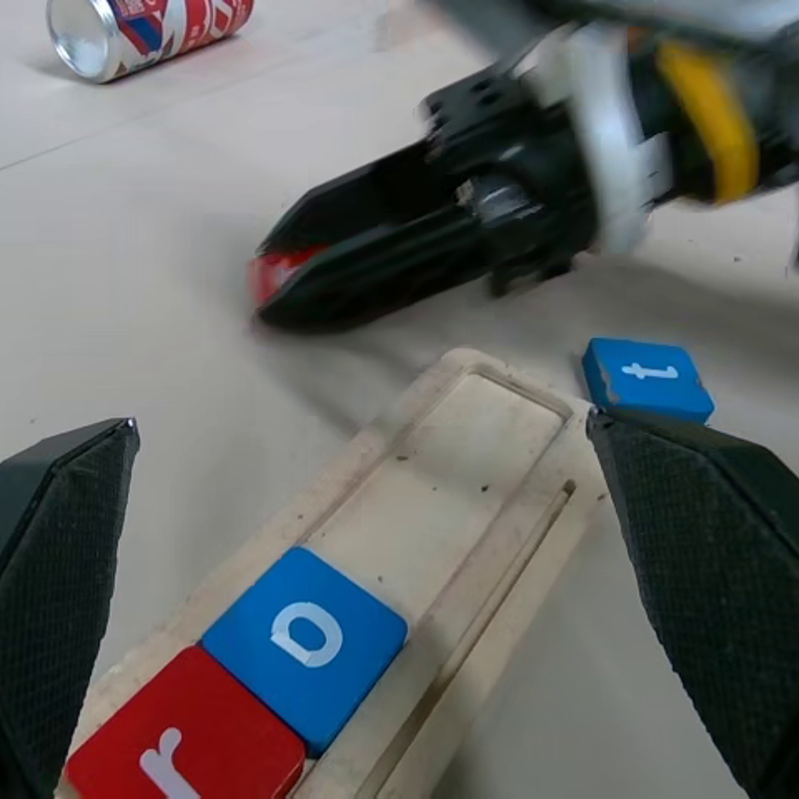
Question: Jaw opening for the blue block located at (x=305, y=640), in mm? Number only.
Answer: 31

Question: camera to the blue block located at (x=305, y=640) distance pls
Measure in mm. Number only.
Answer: 129

